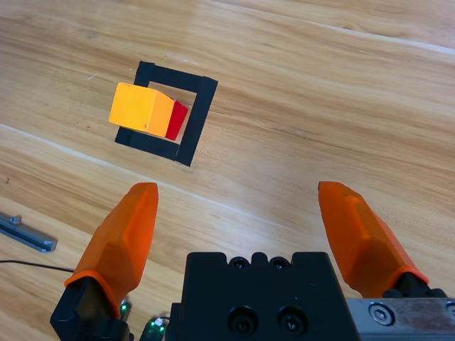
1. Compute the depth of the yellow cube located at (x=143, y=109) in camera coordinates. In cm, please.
24.5
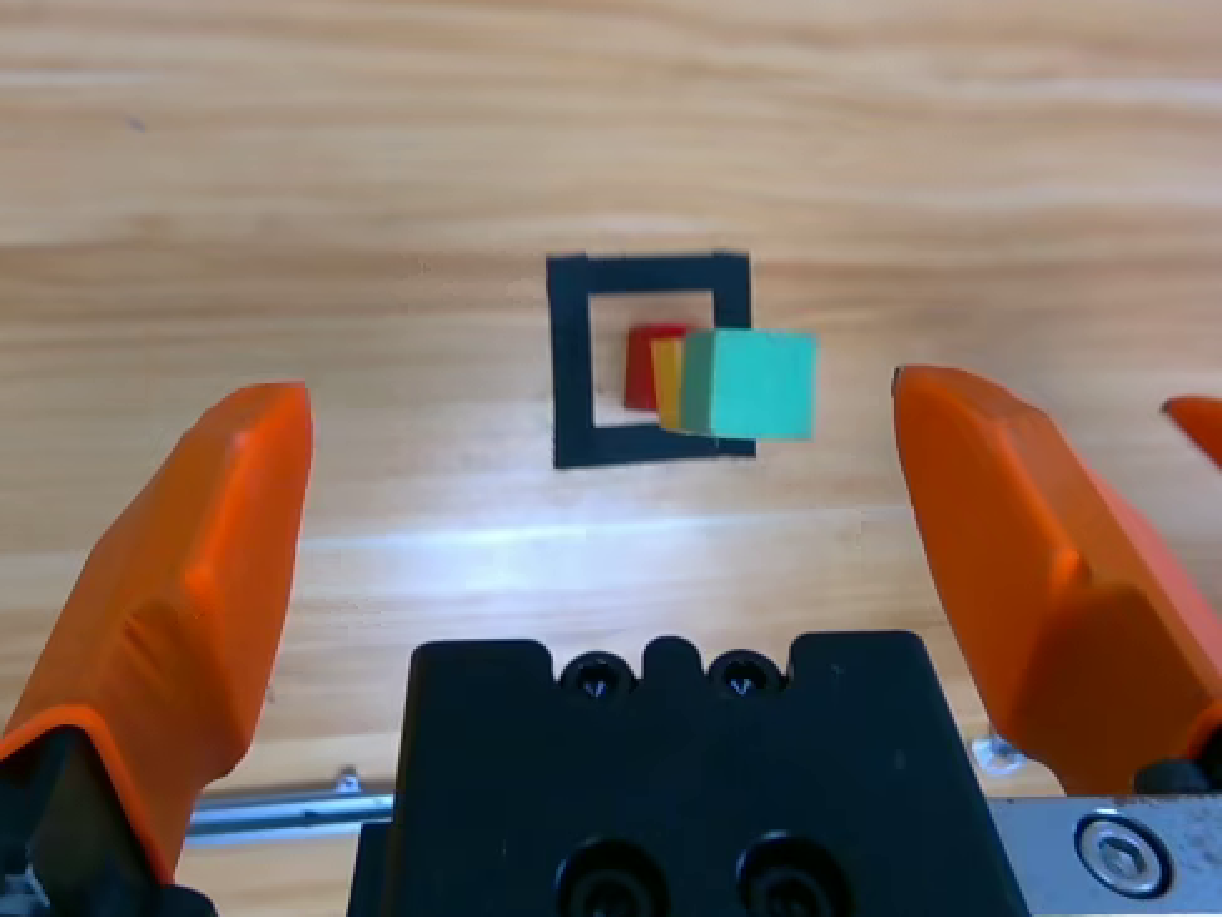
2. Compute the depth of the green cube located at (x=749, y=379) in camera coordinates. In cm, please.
36.1
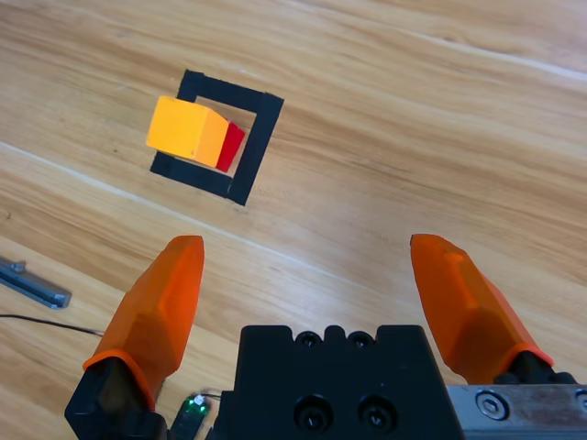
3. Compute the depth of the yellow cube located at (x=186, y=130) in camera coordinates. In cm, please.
25.1
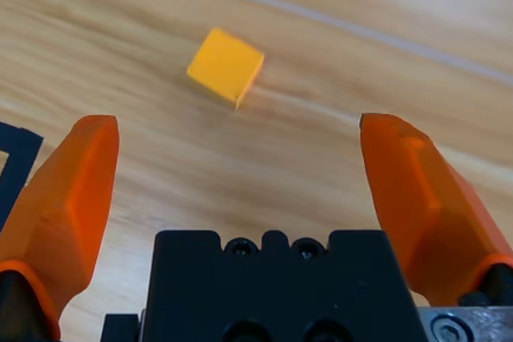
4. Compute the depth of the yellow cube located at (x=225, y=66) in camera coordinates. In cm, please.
30.5
